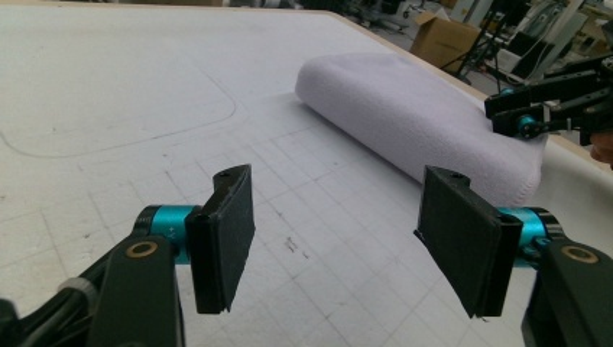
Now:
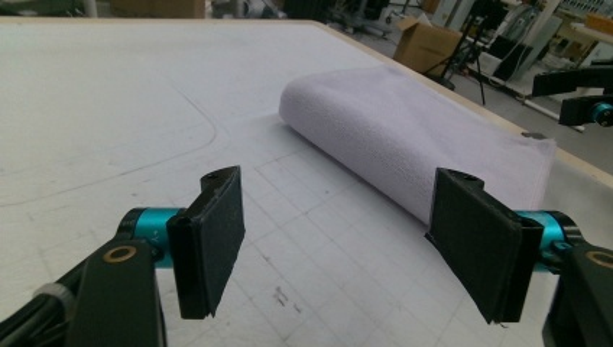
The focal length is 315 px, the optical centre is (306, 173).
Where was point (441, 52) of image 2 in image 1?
[458, 48]
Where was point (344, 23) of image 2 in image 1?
[361, 17]
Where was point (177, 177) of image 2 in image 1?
[201, 143]
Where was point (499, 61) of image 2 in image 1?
[518, 58]
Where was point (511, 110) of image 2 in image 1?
hidden
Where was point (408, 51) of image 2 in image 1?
[424, 46]
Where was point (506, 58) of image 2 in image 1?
[526, 55]
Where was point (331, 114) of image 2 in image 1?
[342, 93]
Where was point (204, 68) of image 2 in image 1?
[225, 51]
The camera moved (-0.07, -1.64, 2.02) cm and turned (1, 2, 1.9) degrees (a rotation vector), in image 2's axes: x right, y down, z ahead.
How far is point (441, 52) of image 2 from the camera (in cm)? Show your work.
Match in image 1: (458, 48)
Lens distortion: small
With the camera's turn undone = (458, 48) rotated by (-1, -2, -1.9) degrees = (440, 52)
Parallax in x = 440 − 441 = -1 px, too small to triangulate
Depth by eye ≈ 255.7 cm
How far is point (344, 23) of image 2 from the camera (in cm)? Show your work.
Match in image 1: (361, 17)
Lens distortion: small
With the camera's turn undone = (361, 17) rotated by (-1, -2, -1.9) degrees = (344, 23)
Parallax in x = 344 − 344 = 0 px, too small to triangulate
Depth by eye ≈ 329.4 cm
